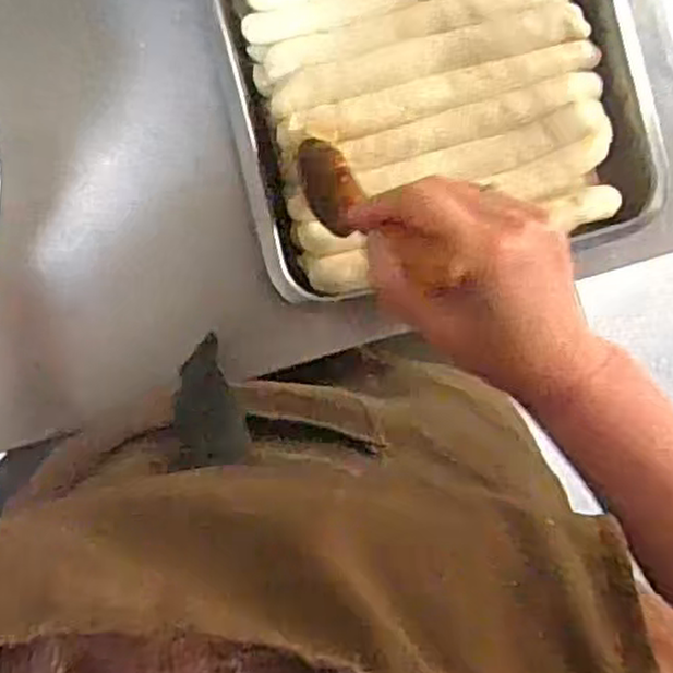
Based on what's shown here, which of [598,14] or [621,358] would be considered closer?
[621,358]

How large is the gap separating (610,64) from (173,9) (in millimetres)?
282

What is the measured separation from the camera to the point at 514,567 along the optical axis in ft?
0.685

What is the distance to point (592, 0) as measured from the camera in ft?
1.697

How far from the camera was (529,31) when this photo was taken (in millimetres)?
494

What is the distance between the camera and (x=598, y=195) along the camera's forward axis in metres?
0.516

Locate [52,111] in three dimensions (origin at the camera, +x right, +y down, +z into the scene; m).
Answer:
(-0.188, -0.150, 0.520)

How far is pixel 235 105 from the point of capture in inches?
19.15

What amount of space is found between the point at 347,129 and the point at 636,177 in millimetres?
186

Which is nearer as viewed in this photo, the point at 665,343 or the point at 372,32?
the point at 372,32

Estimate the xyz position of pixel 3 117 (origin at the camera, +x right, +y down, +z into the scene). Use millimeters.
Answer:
(-217, -144, 510)

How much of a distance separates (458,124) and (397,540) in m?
0.348

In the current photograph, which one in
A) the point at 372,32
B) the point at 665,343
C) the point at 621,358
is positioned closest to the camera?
the point at 621,358

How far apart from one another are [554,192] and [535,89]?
64mm

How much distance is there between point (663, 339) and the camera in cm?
149.8

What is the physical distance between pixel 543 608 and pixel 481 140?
1.196ft

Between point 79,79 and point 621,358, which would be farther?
point 79,79

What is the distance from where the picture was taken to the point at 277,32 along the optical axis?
488mm

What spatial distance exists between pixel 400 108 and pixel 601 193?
0.135 m

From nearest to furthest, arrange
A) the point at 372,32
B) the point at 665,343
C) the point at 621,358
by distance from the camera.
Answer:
the point at 621,358
the point at 372,32
the point at 665,343

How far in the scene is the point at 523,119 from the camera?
0.506 metres

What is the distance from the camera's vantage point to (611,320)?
1.572 m

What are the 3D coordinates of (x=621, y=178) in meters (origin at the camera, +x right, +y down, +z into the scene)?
(0.180, -0.102, 0.534)
